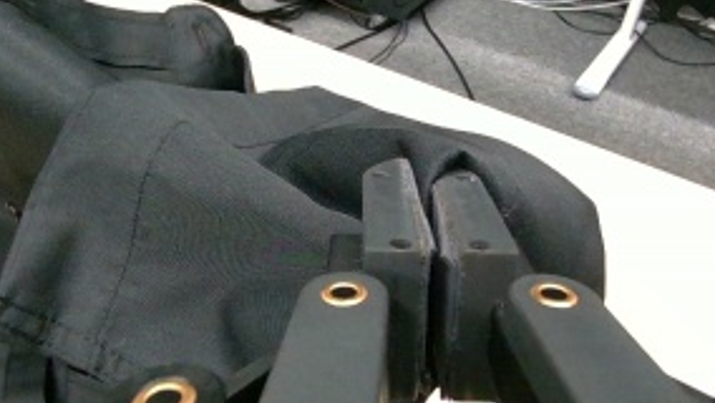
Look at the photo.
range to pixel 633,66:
1.60 metres
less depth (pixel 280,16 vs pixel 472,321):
pixel 472,321
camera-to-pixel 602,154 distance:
0.45 metres
